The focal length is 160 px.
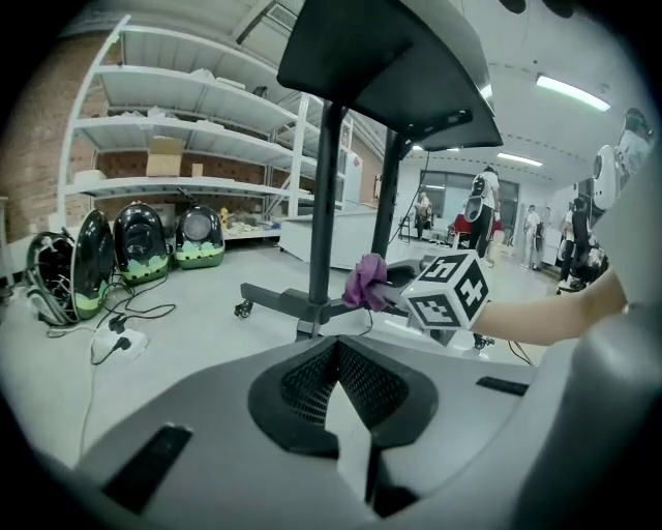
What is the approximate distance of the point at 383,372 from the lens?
0.218 ft

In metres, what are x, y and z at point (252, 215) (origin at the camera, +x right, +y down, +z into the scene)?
(-1.092, -0.598, 1.909)

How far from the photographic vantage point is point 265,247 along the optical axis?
5.209 feet

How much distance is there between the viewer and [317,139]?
1.848m

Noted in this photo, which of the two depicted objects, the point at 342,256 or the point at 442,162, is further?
the point at 442,162

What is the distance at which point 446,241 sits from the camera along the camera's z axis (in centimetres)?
440.2

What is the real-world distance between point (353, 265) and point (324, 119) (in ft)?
2.606

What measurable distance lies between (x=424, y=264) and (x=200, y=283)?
973mm

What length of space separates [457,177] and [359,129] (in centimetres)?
386.3

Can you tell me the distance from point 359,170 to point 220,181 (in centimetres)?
236.2

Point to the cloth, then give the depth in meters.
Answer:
(365,282), 0.281 meters

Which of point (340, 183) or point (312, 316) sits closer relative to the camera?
point (312, 316)

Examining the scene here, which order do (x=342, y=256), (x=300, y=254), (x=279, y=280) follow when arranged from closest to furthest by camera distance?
(x=279, y=280), (x=342, y=256), (x=300, y=254)

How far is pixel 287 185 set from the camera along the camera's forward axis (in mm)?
1663

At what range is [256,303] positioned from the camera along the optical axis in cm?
58.1

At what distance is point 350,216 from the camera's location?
949mm

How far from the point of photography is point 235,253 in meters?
1.296

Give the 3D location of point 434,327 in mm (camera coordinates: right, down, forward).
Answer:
(128, 86, 171)
